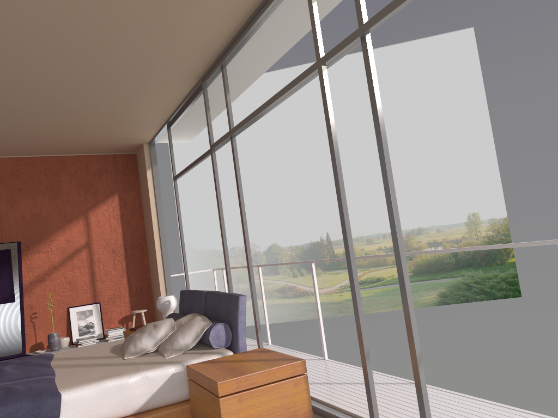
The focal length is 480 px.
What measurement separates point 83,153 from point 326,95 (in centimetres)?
561

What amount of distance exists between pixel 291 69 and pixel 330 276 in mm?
10638

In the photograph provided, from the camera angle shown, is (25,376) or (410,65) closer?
(25,376)

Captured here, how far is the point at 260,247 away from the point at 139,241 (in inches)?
659

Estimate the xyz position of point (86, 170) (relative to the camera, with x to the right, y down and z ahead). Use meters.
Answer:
(-3.03, -0.61, 7.62)

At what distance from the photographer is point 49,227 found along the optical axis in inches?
286

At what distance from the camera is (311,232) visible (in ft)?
78.5

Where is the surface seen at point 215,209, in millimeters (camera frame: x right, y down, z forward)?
(-3299, 14, 25112)

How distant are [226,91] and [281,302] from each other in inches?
797

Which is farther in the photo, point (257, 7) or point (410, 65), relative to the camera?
point (410, 65)

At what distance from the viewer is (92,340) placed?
6.87 meters

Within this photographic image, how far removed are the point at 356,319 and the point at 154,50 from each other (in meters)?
2.96

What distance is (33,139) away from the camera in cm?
648

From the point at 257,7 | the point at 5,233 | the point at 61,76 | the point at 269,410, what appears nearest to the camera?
the point at 269,410

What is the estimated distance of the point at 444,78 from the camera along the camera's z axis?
75.1ft

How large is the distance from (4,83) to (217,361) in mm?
3422

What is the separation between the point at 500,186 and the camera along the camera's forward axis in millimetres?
22110

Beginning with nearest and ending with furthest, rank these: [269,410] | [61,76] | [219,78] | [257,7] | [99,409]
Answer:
[269,410] < [99,409] < [257,7] < [61,76] < [219,78]

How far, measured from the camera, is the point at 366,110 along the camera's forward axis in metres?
23.6

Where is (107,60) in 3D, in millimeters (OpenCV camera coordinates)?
(-1568, -1355, 4408)

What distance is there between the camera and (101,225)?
761 centimetres

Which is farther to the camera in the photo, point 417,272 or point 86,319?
point 417,272

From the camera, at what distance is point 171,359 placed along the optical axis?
3432mm
